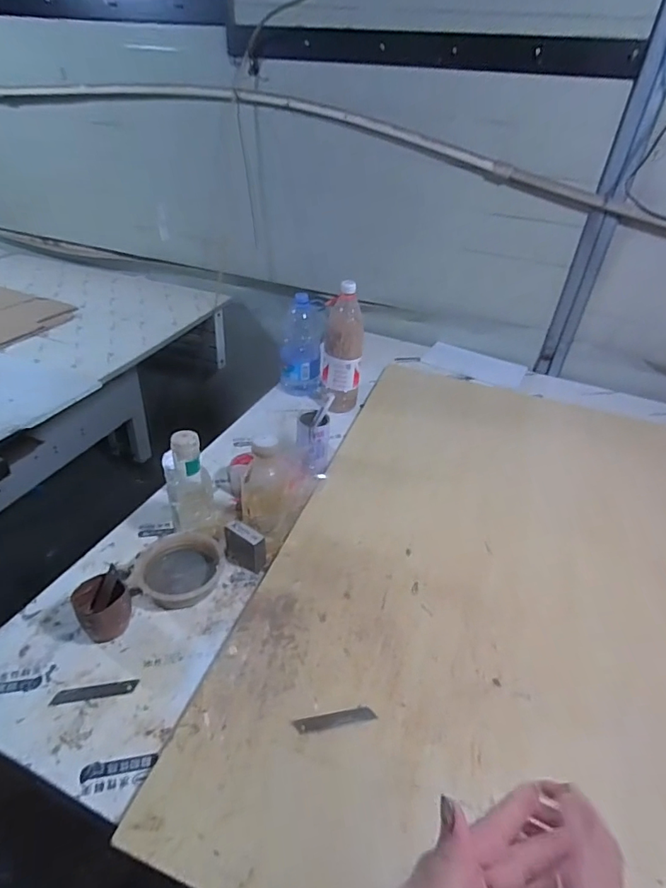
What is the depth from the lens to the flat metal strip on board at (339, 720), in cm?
58.2
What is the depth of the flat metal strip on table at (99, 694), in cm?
60.0
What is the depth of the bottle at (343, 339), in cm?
112.4
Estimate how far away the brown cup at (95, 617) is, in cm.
66.1
